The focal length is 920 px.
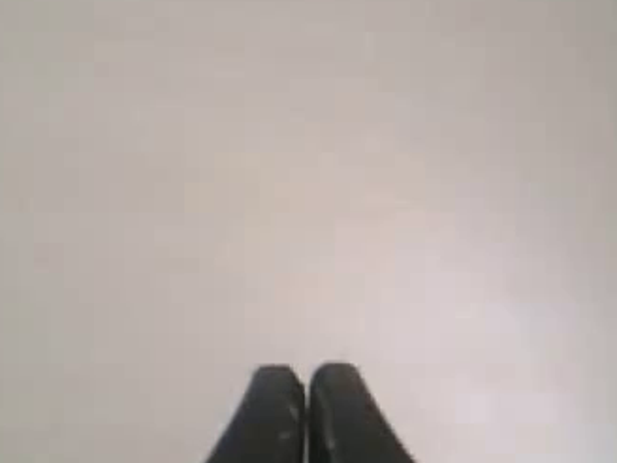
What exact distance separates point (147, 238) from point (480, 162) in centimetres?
17.6

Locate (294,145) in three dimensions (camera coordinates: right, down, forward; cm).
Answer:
(-0.6, -3.6, 38.8)

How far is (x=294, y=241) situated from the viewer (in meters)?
0.38

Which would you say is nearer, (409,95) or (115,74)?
(115,74)

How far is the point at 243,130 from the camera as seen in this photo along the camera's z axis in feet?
1.24

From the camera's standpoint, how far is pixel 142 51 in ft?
1.19

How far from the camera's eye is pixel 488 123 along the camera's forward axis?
45.1cm

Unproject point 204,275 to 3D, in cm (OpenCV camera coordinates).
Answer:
(-3.9, 1.7, 35.1)

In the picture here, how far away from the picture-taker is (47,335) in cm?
31.5

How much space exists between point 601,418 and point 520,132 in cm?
14.1

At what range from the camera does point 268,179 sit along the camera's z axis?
377 millimetres

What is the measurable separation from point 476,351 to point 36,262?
0.636 feet

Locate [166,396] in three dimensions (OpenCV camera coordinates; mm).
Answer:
(-50, 58, 332)

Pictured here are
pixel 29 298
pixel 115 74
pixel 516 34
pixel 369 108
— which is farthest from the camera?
pixel 516 34

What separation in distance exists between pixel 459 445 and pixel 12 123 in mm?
219

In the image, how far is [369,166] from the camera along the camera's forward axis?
40.6 centimetres

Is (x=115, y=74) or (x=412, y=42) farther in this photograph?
(x=412, y=42)

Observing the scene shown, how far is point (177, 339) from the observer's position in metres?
0.34

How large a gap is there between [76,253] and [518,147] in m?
0.23

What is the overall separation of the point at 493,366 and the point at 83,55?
0.714ft

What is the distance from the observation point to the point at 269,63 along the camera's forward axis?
0.39 meters

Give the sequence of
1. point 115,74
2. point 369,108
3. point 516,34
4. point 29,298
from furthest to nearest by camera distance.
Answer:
point 516,34
point 369,108
point 115,74
point 29,298

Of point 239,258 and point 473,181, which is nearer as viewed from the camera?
point 239,258
